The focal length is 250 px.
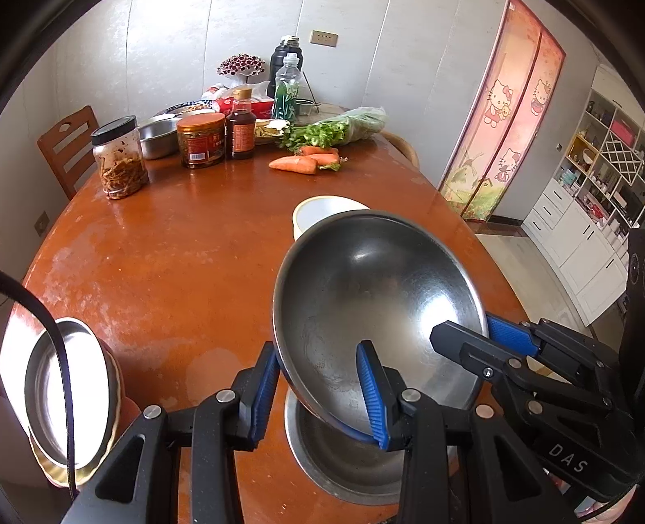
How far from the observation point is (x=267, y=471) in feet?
0.47

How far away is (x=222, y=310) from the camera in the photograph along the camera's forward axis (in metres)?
0.24

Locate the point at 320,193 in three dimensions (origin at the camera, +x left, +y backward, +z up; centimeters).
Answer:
(0.4, -42.1, 11.9)

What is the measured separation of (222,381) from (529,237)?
3.35 metres

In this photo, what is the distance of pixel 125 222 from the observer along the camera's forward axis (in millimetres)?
303

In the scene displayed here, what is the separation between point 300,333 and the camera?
0.12 meters

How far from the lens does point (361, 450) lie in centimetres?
16.4

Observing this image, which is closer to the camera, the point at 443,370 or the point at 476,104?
the point at 443,370

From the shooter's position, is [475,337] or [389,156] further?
[389,156]

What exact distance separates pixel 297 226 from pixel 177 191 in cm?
25.6

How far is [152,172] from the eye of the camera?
41.2 centimetres

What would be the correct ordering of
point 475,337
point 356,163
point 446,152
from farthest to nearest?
1. point 446,152
2. point 356,163
3. point 475,337

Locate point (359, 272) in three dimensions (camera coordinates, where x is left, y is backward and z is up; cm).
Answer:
(-2.1, -14.3, -0.6)

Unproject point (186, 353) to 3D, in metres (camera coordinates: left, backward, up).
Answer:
(0.128, -0.200, -0.083)

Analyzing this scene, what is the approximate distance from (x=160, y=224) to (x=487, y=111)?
1.90 meters

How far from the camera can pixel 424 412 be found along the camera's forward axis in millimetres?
63

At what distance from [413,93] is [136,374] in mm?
1571

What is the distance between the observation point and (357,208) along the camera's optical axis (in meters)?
0.33

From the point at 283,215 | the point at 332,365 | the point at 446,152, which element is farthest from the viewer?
the point at 446,152

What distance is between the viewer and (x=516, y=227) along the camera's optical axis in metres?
2.31

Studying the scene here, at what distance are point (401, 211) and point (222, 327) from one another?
350 millimetres

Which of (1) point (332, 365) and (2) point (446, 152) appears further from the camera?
(2) point (446, 152)

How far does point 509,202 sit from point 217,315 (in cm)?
276.8
